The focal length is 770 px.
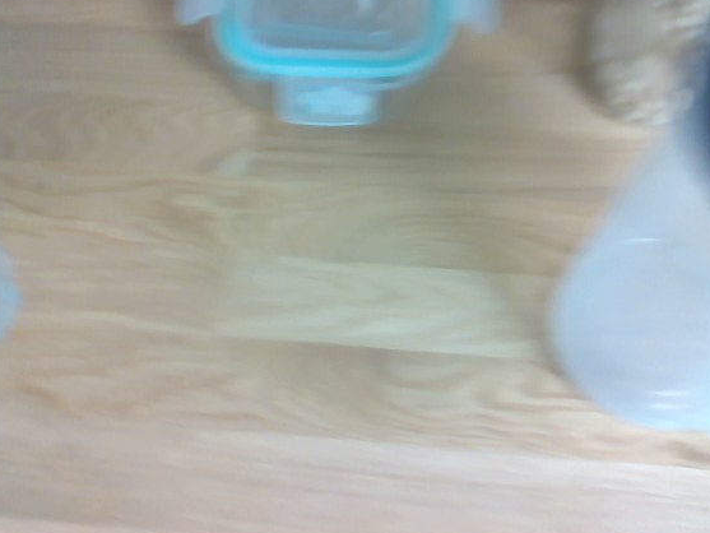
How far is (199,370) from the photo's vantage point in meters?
0.405

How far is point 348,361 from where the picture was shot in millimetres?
409

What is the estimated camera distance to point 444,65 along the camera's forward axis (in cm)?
48.4

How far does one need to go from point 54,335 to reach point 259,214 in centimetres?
12.6

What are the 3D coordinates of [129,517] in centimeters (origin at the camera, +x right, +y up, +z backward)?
(-10.8, -12.0, -37.7)

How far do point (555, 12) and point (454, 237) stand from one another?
177 millimetres

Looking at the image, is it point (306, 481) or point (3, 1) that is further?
point (3, 1)

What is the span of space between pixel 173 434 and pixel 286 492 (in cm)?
6.4

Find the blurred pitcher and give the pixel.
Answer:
(659,333)

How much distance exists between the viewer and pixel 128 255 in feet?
1.410

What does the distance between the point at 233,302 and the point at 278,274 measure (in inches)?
1.13

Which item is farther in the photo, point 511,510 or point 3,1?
point 3,1

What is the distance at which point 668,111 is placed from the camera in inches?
17.37

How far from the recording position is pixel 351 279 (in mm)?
426

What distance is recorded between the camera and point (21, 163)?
451 mm

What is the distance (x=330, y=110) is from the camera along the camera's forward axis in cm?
42.4

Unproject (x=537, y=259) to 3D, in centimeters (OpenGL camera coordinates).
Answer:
(10.2, 0.4, -43.4)
